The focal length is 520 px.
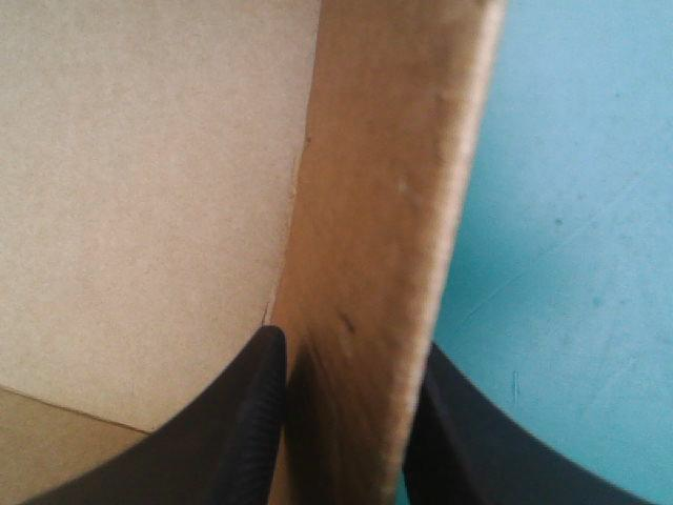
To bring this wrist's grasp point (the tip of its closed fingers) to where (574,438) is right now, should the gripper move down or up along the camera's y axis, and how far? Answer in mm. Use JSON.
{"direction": "down", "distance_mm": 35}

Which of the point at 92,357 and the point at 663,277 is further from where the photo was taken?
the point at 92,357

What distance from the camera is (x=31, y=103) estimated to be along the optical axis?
18.1 centimetres

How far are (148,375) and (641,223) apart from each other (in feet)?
0.56

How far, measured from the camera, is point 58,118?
0.18 meters

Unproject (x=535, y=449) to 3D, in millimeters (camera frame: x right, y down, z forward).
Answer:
(28, 31, 73)

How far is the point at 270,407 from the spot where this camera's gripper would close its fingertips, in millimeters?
26

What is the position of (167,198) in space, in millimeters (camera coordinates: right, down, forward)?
(-57, -10, 177)

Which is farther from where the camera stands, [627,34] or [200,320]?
[200,320]

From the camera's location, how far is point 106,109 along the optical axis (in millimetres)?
176

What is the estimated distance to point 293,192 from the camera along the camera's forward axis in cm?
16.8

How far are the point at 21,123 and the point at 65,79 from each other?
0.93 inches

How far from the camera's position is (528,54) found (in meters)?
0.15

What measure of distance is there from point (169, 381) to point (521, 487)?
0.498ft

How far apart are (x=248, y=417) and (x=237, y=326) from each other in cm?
10.1

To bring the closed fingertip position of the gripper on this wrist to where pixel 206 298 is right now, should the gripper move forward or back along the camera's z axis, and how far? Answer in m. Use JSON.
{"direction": "forward", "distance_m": 0.058}

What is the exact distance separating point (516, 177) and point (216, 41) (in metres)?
0.10

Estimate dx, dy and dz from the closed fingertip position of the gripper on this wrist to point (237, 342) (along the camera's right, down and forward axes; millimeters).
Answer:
(-35, 8, 59)

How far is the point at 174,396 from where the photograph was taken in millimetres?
189

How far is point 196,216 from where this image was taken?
176 mm

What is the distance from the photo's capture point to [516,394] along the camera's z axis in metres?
0.17

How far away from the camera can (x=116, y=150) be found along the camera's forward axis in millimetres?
177

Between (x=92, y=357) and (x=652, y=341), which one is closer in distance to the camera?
(x=652, y=341)

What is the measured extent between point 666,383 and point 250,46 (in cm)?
16.4

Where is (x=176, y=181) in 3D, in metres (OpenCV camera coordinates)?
(-0.054, -0.016, 0.175)
